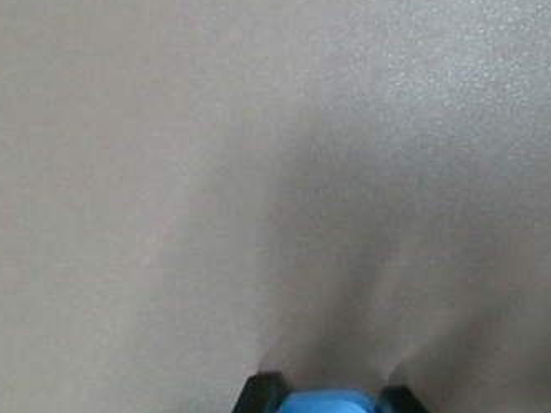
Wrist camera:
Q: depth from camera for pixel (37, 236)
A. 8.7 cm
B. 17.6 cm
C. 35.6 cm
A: B
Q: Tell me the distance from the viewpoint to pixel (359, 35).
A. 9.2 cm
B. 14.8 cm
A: B
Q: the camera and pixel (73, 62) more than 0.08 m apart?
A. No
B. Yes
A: B
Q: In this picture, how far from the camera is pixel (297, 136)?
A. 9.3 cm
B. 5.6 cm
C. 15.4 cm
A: C
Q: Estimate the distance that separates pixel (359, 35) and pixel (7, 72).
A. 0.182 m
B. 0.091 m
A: B
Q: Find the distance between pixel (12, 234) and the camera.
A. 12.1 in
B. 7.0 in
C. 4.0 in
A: B
